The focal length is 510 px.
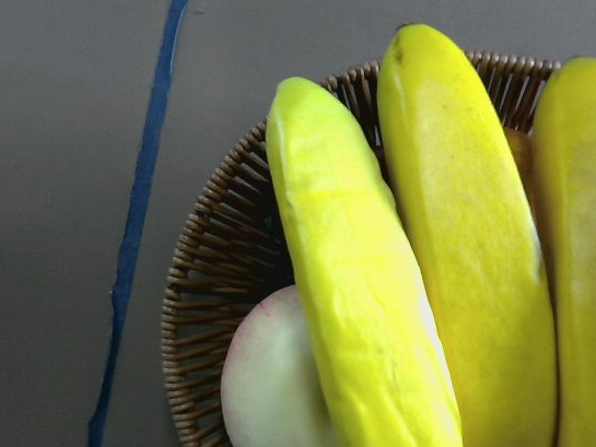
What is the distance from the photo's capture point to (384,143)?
0.17m

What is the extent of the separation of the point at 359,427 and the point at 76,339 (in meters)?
0.18

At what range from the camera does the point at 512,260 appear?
148mm

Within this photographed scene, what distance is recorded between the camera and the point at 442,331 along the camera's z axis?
0.479ft

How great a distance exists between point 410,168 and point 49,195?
0.659 feet

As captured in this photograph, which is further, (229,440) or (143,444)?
(143,444)

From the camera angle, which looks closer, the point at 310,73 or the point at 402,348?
the point at 402,348

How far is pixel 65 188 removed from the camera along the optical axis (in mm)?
267

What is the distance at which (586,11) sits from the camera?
251 mm

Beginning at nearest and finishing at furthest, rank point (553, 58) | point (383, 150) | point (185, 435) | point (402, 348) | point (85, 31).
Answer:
point (402, 348), point (383, 150), point (185, 435), point (553, 58), point (85, 31)

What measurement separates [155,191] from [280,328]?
0.12 meters

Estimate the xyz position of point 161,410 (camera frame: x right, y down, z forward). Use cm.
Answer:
(-6.9, 9.5, 25.4)

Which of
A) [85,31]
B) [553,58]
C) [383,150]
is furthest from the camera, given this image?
[85,31]

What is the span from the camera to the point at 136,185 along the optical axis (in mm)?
264

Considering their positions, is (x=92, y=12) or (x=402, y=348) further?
(x=92, y=12)

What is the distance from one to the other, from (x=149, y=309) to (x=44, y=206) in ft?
0.26

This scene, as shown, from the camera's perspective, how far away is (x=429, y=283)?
5.85 inches

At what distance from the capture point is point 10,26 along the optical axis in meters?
0.28

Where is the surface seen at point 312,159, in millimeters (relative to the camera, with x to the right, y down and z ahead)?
(4, -20, 155)

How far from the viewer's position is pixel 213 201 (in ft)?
0.71

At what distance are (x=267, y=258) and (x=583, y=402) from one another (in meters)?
0.14

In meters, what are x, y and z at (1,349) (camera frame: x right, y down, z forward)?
(-0.157, 0.067, 0.263)

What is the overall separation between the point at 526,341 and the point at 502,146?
58 mm
